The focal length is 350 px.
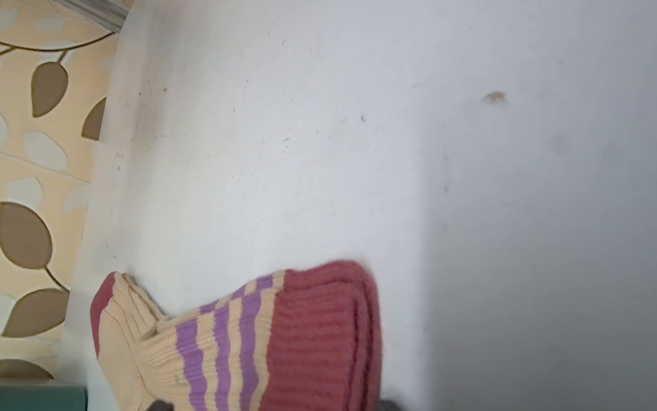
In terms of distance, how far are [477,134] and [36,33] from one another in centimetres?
79.3

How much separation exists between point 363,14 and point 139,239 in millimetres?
262

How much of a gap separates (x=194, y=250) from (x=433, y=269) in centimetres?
15.3

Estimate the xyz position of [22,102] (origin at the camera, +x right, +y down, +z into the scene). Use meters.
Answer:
(-0.530, -0.168, 0.548)

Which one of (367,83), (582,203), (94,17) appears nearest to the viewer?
(582,203)

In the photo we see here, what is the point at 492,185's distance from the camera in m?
0.094

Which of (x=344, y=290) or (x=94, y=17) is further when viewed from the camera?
(x=94, y=17)

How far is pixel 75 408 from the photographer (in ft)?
1.007

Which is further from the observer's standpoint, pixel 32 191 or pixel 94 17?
pixel 94 17

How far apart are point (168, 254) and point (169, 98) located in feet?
0.496

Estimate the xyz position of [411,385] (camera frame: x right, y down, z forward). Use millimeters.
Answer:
(22, 45, 97)

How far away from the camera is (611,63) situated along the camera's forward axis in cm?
8.3

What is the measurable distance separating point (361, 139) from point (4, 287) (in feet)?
2.132

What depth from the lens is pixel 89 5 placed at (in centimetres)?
63.6

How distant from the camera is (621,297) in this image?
0.074m

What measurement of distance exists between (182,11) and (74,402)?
37.6 cm

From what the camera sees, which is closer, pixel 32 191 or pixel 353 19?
pixel 353 19

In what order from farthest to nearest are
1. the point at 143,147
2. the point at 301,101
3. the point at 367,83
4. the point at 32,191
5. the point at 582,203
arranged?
the point at 32,191 > the point at 143,147 > the point at 301,101 > the point at 367,83 > the point at 582,203

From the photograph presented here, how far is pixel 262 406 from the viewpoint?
0.407ft

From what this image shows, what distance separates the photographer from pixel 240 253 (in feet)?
0.551

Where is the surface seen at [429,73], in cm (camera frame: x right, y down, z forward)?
(2.9, -3.7, 11.4)

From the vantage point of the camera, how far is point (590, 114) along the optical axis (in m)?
0.084

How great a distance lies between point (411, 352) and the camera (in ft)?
0.327
